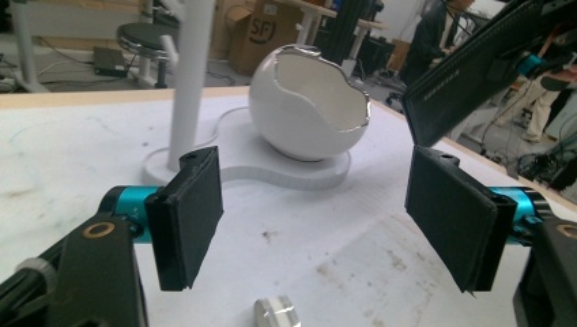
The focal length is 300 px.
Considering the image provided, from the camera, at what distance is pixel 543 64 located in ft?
0.753

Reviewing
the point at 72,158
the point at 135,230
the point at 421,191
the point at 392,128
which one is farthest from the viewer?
the point at 392,128

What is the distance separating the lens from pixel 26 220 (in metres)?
0.188

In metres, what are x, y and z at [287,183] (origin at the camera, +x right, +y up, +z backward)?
(-0.001, -0.020, -0.298)

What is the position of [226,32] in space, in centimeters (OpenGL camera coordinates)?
(-54.5, 115.2, -258.2)

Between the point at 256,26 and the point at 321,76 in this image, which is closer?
the point at 321,76

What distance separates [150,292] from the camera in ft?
0.564

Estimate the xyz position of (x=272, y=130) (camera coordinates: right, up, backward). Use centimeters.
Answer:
(-1.6, 3.3, -29.3)

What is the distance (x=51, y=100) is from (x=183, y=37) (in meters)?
0.209

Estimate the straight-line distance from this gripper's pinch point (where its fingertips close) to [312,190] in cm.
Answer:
19.6

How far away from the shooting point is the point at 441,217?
0.089m

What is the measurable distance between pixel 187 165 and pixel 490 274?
3.49 inches

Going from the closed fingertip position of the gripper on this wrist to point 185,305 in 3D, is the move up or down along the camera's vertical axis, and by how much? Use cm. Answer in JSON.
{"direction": "down", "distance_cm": 7.6}

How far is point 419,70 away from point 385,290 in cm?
302.9

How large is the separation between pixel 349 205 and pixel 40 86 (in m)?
1.723

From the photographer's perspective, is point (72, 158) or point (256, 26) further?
point (256, 26)

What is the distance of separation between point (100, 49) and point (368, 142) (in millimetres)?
2249

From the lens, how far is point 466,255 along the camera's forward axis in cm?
7.8

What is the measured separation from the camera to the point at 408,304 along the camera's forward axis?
0.722 ft

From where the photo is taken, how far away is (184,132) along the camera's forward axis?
0.236m

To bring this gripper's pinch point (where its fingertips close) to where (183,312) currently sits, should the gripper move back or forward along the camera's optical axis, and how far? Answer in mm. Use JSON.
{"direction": "forward", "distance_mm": 55}

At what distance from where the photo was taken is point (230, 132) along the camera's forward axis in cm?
33.4

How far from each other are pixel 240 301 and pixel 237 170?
12.9cm

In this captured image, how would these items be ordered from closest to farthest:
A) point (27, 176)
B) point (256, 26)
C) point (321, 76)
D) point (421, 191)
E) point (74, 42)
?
1. point (421, 191)
2. point (27, 176)
3. point (321, 76)
4. point (74, 42)
5. point (256, 26)

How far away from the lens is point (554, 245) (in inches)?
2.37

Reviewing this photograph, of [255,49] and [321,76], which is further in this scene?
[255,49]

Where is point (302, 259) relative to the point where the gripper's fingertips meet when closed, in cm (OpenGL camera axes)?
(0.1, -6.6, -11.4)
